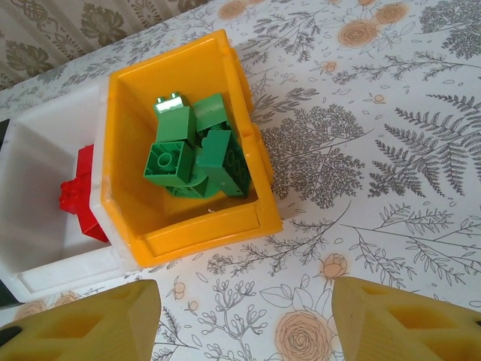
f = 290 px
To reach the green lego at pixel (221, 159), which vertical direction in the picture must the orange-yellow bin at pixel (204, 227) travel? up
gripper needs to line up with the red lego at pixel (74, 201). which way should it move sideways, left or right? left
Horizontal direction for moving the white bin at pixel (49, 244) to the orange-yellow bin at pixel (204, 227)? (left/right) right
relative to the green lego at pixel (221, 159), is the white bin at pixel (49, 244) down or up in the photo down
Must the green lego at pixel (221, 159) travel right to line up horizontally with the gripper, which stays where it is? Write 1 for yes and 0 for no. 1
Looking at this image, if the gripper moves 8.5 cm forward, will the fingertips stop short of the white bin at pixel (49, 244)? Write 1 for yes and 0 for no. 1
